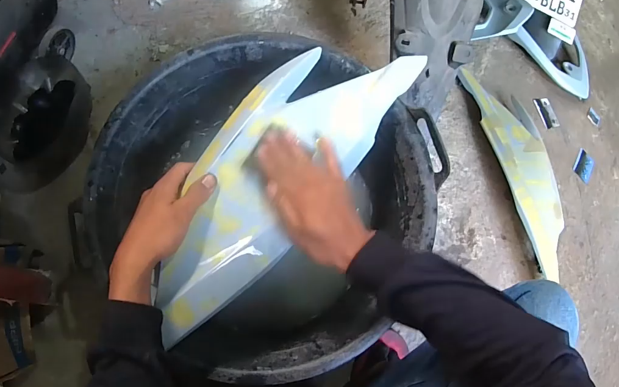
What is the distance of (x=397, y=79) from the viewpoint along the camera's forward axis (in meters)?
0.509

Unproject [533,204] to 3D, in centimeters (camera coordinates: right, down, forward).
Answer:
(48.6, 3.6, 70.9)

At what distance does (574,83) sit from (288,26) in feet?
2.669

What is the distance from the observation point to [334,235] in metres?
0.374

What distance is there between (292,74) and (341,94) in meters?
0.068

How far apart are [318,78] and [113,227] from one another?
35.6 centimetres

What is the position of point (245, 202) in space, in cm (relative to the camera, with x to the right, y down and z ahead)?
(-7.0, 1.0, 40.9)

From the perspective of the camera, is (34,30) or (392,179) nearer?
(392,179)

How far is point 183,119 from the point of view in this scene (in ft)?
1.840

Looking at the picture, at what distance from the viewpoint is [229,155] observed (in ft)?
1.350

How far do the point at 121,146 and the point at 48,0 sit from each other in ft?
1.641

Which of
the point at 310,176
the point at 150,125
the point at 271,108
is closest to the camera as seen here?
the point at 310,176

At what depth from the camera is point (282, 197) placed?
38.5cm

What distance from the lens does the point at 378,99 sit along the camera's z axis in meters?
0.491

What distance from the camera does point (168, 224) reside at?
34.7cm

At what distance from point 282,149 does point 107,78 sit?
1.988 ft

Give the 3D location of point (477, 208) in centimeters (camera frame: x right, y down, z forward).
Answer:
(37.1, 4.0, 77.1)

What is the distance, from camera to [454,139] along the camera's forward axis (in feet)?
2.658

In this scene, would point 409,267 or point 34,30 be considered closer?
point 409,267

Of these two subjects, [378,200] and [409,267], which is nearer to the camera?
[409,267]

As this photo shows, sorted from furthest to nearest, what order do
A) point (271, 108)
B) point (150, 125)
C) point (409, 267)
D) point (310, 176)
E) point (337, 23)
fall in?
point (337, 23), point (150, 125), point (271, 108), point (310, 176), point (409, 267)

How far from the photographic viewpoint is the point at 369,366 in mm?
649

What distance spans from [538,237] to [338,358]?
0.522m
